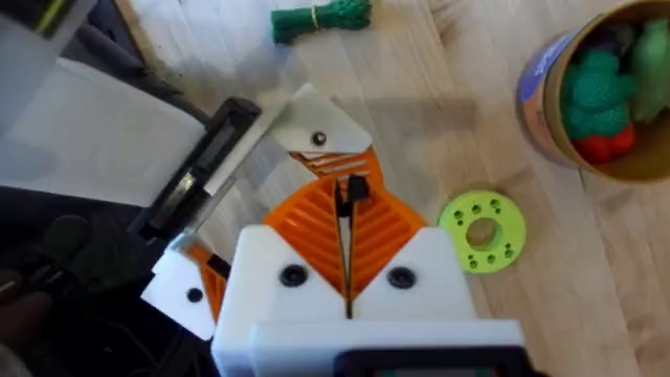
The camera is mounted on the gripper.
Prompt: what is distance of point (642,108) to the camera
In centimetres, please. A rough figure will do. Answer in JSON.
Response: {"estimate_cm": 35}

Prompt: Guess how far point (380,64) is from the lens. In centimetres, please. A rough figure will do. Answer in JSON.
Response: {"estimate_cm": 40}

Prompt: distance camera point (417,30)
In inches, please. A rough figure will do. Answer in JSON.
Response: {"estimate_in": 16}

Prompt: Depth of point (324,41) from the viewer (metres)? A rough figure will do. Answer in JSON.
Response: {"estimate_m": 0.40}

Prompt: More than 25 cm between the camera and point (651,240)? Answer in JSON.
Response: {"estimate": true}

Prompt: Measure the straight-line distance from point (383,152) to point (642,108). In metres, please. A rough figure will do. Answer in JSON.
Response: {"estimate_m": 0.24}

